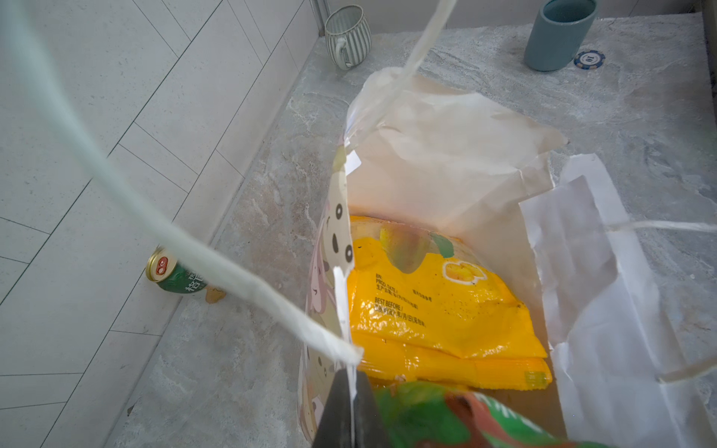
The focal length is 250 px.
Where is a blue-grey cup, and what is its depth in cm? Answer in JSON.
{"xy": [564, 21], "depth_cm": 41.2}
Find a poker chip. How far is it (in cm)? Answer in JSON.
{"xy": [588, 59], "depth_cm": 42.5}
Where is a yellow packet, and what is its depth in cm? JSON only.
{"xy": [441, 324], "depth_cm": 18.6}
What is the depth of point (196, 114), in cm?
44.2
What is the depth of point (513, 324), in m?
0.184
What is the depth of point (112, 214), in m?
0.365
